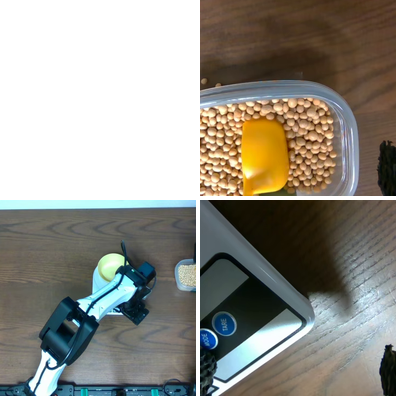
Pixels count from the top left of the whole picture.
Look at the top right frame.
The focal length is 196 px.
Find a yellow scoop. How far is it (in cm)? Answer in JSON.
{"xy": [263, 149], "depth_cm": 15.6}
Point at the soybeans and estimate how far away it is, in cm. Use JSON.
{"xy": [203, 136], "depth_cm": 16.5}
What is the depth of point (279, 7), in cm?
19.1
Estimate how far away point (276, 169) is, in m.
0.157
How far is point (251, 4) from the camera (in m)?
0.190
